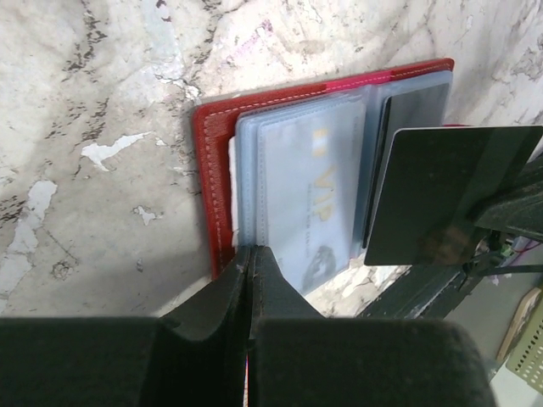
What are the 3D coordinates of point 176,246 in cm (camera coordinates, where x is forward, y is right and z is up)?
(13.7, -3.6, -1.6)

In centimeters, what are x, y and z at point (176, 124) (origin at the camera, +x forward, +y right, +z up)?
(11.9, -3.1, 2.6)

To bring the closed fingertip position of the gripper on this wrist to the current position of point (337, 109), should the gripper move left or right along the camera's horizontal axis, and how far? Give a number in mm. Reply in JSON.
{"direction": "right", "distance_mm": 33}

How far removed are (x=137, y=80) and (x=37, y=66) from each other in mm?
25

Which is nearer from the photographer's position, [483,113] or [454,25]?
[454,25]

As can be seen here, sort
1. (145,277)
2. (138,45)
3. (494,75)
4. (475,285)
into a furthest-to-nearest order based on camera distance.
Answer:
(475,285) > (494,75) > (145,277) > (138,45)

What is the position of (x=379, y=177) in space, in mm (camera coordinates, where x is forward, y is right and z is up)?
(172, 50, 12)

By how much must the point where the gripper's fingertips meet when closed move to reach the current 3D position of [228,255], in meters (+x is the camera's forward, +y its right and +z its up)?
(-0.004, -0.009, 0.000)

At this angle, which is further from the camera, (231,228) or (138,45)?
(231,228)

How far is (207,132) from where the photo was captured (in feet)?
0.399

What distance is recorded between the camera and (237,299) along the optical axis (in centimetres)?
9.1

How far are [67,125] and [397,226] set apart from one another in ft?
0.456

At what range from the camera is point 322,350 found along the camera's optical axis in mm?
32

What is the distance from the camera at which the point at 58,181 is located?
10.3 centimetres

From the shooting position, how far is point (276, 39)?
5.21 inches

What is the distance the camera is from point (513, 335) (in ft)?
2.213

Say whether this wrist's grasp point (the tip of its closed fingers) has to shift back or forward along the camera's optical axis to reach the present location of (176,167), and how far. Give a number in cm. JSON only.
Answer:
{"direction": "back", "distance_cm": 2.4}

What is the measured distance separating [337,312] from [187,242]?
0.134 meters

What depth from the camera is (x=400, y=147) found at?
0.460ft

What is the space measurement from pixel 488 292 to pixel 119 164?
0.495 meters

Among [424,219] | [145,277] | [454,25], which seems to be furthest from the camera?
[454,25]

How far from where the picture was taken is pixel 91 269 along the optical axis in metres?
0.119

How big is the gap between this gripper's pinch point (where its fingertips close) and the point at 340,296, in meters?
0.104

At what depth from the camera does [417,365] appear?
31mm

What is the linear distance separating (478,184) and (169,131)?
0.408ft

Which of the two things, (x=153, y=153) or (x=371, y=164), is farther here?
(x=371, y=164)

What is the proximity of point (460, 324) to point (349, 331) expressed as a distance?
1.547 ft
